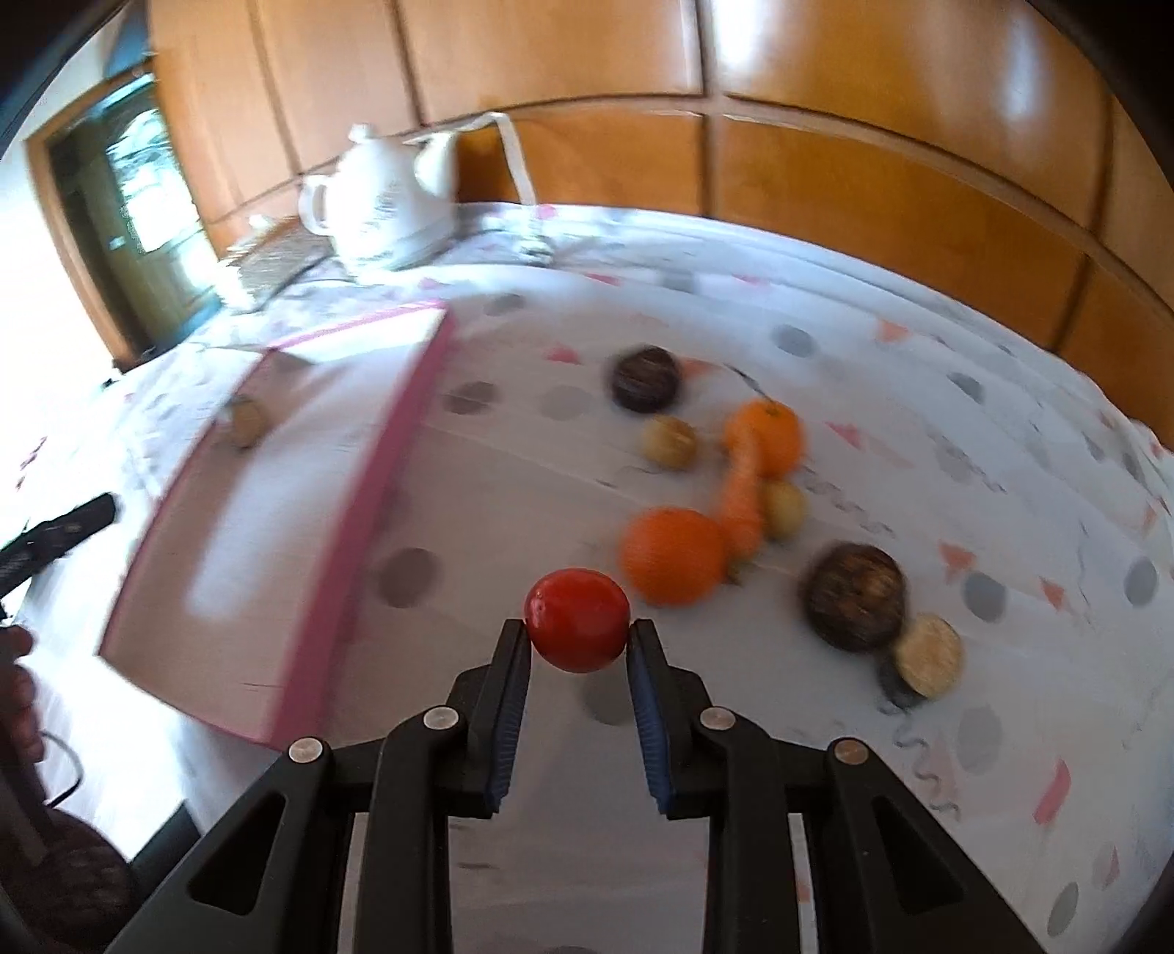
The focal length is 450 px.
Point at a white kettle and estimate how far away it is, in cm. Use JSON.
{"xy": [389, 197], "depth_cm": 35.6}
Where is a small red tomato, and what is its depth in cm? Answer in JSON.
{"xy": [577, 610], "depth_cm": 10.9}
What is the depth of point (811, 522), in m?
0.188
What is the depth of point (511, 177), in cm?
42.3
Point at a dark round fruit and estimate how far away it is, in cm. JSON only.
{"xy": [853, 591], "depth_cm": 14.4}
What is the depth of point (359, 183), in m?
0.342
